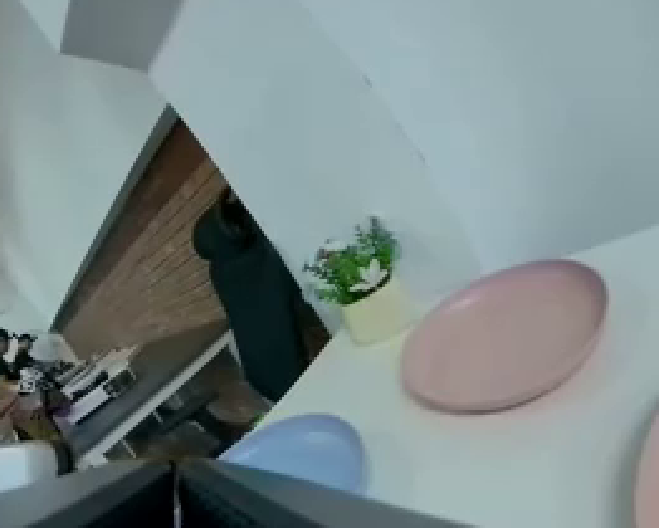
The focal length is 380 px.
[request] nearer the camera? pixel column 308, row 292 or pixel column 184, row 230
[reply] pixel column 308, row 292
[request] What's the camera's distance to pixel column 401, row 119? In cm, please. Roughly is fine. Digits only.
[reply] 58
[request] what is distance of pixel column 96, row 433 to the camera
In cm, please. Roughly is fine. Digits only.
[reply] 110
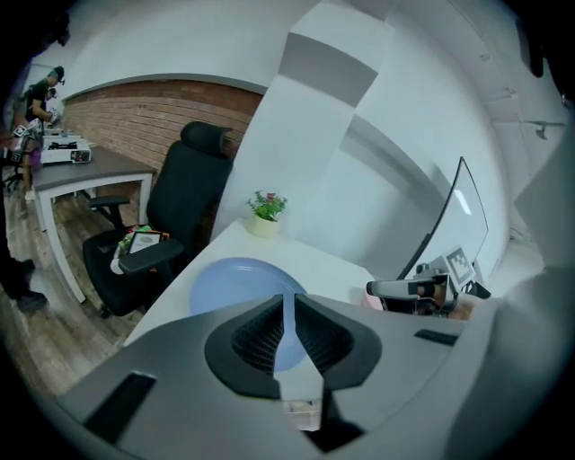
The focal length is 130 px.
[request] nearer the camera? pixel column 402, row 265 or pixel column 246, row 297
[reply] pixel column 246, row 297
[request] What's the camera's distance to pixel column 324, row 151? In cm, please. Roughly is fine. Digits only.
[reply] 55
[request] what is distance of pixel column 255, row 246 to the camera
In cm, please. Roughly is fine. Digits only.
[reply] 47
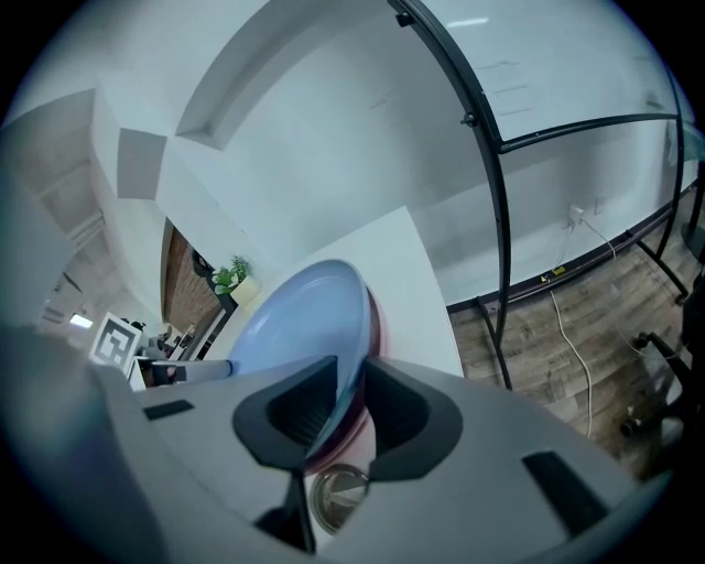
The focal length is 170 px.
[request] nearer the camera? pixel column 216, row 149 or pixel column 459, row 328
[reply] pixel column 216, row 149
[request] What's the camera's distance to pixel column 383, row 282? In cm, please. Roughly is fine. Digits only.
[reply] 25
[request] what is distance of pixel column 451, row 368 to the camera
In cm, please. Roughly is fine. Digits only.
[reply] 12
